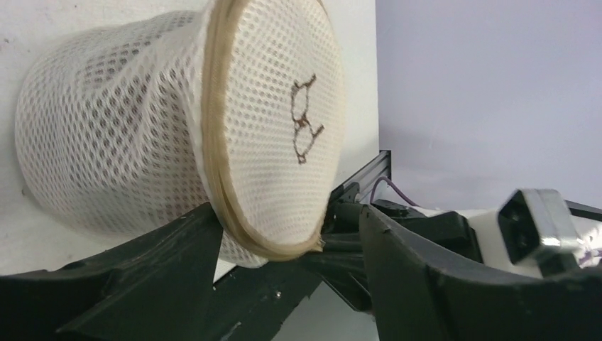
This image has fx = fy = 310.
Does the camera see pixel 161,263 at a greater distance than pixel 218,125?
no
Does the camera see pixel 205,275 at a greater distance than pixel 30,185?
no
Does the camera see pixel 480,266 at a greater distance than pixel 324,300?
no
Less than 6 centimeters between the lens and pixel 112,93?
no
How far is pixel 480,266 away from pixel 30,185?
Somewhere around 22.2 centimeters.
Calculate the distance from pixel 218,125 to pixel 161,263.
My estimate is 5.3 centimeters.
